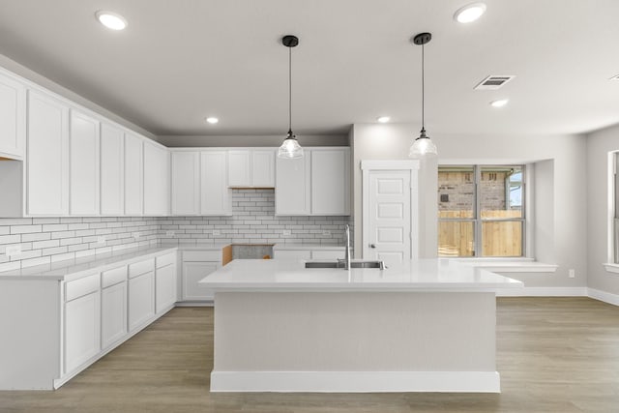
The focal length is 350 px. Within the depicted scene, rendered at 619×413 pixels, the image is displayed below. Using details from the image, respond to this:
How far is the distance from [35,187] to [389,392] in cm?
313

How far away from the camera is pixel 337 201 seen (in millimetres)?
5207

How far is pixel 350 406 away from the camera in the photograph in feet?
7.97

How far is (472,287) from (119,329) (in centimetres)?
328

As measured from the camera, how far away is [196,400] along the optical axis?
98.5 inches

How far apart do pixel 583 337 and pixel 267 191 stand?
14.3 feet

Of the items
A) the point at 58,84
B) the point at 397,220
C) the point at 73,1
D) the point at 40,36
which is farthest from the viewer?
the point at 397,220

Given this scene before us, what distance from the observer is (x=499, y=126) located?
4.91 m

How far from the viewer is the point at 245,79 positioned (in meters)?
3.31

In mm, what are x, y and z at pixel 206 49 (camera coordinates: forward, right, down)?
(2707, -799, -1216)

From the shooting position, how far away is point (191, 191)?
527cm

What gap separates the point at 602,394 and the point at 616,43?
2603 mm

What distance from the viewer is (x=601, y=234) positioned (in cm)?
519

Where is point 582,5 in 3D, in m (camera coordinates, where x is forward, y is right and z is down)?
(2.11, 1.65, -1.22)

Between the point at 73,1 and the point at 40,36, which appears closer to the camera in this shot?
the point at 73,1

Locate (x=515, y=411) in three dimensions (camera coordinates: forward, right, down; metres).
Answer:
(2.37, 1.40, 1.39)

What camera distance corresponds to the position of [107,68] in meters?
3.03

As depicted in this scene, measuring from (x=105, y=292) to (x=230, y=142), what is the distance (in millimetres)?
3050

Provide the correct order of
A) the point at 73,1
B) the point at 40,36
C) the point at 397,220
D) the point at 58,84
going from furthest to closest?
the point at 397,220 > the point at 58,84 > the point at 40,36 > the point at 73,1

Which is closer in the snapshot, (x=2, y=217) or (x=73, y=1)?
(x=73, y=1)

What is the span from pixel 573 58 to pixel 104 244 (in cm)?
505

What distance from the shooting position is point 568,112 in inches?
169
